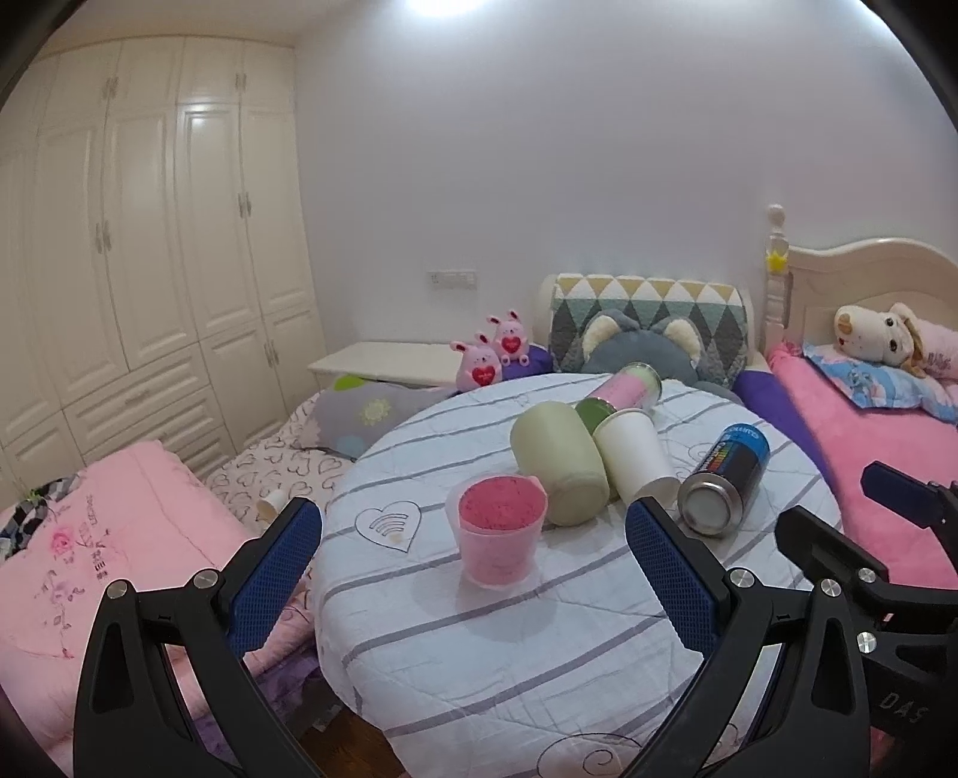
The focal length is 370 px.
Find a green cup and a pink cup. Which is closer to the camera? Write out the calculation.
Green cup: at (554, 447), depth ~ 31.4 cm
Pink cup: at (494, 514), depth ~ 24.7 cm
Depths: 24.7 < 31.4
Closer to the camera: pink cup
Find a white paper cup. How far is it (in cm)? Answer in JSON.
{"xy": [640, 468], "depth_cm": 29.0}
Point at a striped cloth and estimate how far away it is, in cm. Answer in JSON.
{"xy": [477, 681], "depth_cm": 17.8}
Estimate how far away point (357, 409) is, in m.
1.26
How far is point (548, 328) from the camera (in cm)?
122.7
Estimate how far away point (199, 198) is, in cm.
122.9
